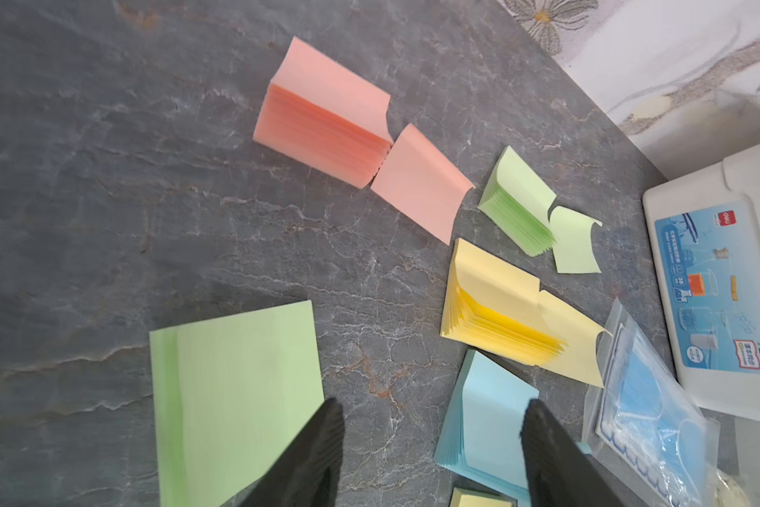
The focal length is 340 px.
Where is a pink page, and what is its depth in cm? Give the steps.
Location: (418, 182)
Edge pixels: (406, 214), (446, 158)
Size in the image = √((446 − 406)² + (214 − 158)²) = 69 px
Real size ≈ 5.7 cm
Distance from the camera = focal length × real size ÷ size in the image = 340 × 5.7 ÷ 69 = 28.1 cm
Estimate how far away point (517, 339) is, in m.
0.257
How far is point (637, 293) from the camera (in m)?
0.434
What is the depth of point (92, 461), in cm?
14.6
